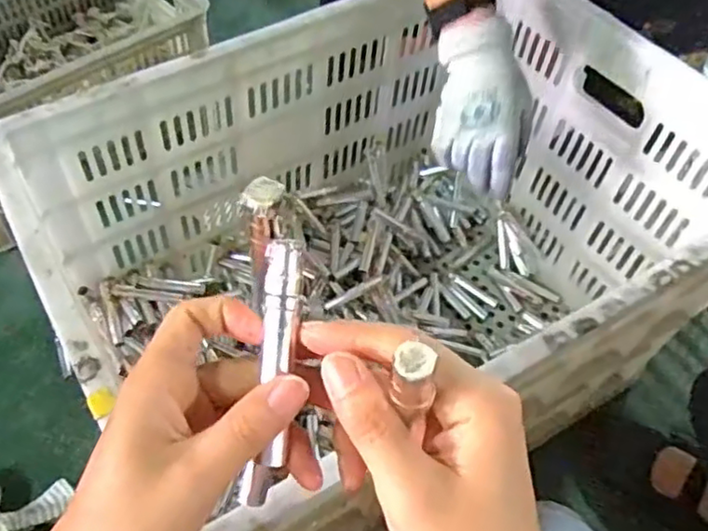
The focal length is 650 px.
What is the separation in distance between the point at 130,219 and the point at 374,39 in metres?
0.38

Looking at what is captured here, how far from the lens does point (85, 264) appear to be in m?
0.78

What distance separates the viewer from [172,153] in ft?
2.44

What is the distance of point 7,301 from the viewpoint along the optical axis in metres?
0.93

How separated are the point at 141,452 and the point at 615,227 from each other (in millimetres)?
761

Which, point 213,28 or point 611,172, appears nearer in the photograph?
point 611,172

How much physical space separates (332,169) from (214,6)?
742 mm

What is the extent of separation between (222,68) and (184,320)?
0.51 m

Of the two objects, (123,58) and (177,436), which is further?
(123,58)

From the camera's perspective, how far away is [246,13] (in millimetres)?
1502

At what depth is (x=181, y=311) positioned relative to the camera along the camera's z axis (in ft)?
0.86

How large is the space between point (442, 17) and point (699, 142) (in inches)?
11.88

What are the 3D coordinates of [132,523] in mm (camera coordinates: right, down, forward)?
(-80, 93, 224)

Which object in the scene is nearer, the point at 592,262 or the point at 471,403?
the point at 471,403

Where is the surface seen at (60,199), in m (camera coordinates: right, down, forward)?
(-0.329, -0.073, 0.694)

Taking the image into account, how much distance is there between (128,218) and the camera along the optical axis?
2.551 feet

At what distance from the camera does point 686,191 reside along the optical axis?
75.7 centimetres

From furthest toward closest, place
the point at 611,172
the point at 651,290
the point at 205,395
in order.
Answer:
the point at 611,172
the point at 651,290
the point at 205,395

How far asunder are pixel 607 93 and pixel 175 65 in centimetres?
49.1

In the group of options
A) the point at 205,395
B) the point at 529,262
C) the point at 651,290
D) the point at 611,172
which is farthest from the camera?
the point at 529,262

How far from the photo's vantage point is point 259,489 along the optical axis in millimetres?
316

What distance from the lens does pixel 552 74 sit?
0.85 metres

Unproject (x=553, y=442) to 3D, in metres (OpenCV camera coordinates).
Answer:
(0.257, 0.233, 0.875)
